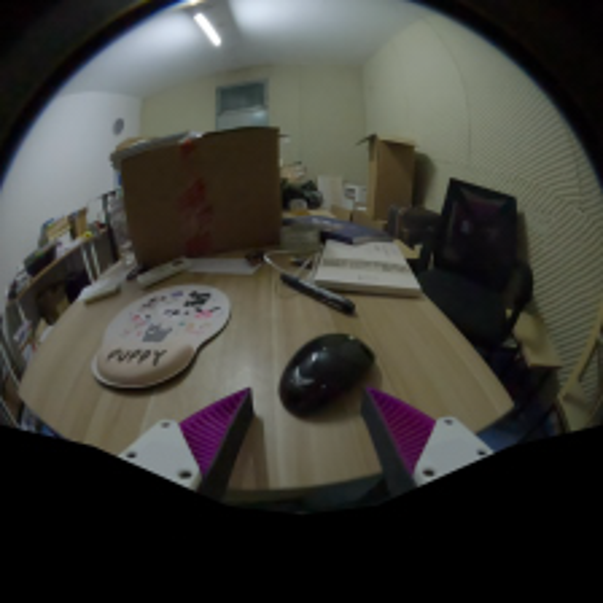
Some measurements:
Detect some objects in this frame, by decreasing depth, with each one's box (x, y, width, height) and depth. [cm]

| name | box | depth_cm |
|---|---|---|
| brown cardboard box | [328, 205, 25, 16] | 268.0 |
| brown cardboard box | [350, 210, 35, 22] | 232.8 |
| brown cardboard box | [361, 135, 54, 86] | 170.2 |
| black office chair | [417, 178, 116, 177] | 101.2 |
| brown cardboard box | [121, 127, 162, 142] | 50.1 |
| white book | [315, 240, 108, 56] | 41.9 |
| black pen | [280, 275, 75, 40] | 38.6 |
| puppy mouse pad | [92, 285, 140, 103] | 29.1 |
| black computer mouse | [280, 334, 94, 81] | 20.0 |

